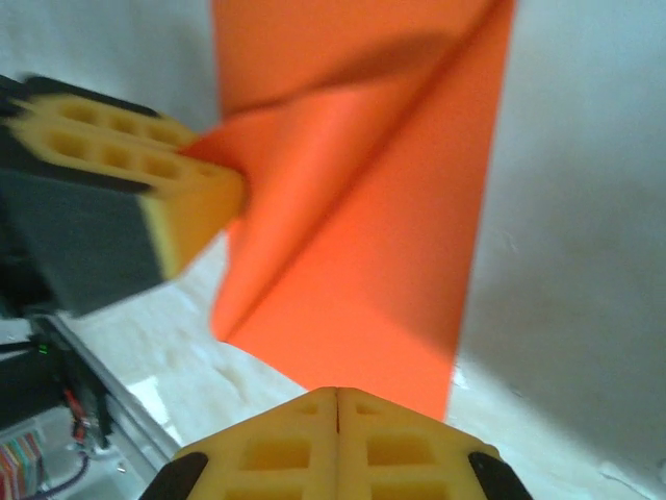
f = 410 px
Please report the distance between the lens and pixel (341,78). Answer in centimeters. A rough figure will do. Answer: 11 cm
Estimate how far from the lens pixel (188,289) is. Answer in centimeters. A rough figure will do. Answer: 20 cm
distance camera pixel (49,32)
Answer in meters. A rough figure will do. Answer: 0.24 m
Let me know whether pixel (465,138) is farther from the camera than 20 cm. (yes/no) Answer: no
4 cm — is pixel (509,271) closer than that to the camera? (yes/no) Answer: no
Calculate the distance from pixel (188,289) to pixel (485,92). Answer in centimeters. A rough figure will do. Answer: 16 cm
